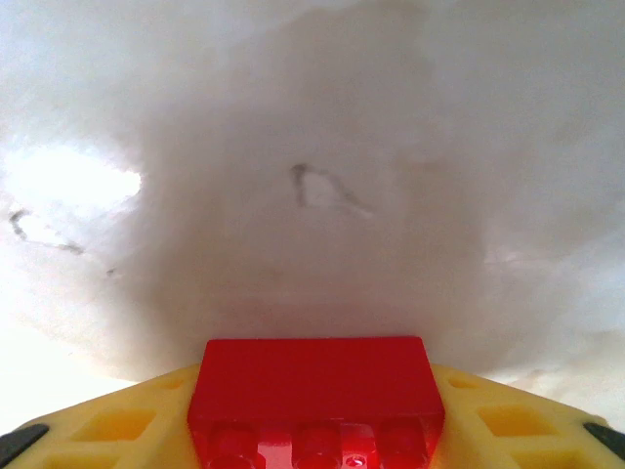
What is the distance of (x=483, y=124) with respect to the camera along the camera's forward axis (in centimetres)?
6.1

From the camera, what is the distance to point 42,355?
88 mm

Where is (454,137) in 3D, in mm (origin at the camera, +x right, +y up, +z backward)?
(23, 16, -62)

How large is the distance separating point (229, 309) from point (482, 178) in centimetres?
5.6

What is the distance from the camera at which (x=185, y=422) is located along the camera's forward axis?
0.07 metres

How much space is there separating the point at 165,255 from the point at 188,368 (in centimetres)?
2.9

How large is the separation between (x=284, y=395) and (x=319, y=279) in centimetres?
2.4

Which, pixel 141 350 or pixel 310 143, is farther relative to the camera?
pixel 141 350

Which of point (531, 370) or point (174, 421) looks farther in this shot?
point (531, 370)

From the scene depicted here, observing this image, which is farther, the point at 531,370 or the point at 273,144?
the point at 531,370

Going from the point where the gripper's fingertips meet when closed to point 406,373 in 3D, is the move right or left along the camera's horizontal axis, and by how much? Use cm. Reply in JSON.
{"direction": "right", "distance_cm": 1.9}

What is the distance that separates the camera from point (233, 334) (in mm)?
86

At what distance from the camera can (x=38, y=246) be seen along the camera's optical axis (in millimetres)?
72

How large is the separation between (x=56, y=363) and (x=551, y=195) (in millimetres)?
112

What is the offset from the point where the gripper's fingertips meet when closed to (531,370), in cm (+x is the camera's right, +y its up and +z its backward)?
(5.4, 0.2, -0.2)

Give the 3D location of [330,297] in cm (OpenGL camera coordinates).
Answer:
(0.4, -1.2, -8.0)

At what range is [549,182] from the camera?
67mm

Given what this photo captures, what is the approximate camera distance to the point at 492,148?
0.208ft

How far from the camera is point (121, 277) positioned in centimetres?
7.6

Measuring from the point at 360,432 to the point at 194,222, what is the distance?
51 millimetres

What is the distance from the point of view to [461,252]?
2.95 inches

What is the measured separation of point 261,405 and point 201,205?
0.04 m

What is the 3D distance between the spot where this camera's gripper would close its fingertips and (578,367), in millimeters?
66

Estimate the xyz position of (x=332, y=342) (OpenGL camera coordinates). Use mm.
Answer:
(4, -23, -86)
